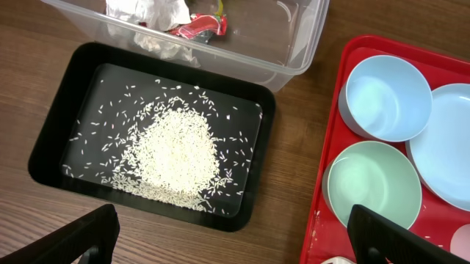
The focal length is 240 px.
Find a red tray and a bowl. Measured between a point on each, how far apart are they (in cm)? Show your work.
Red tray: at (441, 218), depth ≈ 33.6 cm
Bowl: at (385, 98), depth ≈ 36.0 cm
Difference across the image ≈ 18.6 cm
Depth difference = 36.0 - 33.6 = 2.4 cm
Straight-line distance = sqrt(difference across the image^2 + depth difference^2) = sqrt(18.6^2 + 2.4^2) = 18.8 cm
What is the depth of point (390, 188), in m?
0.329
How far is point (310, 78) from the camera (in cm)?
36.5
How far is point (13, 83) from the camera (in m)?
0.334
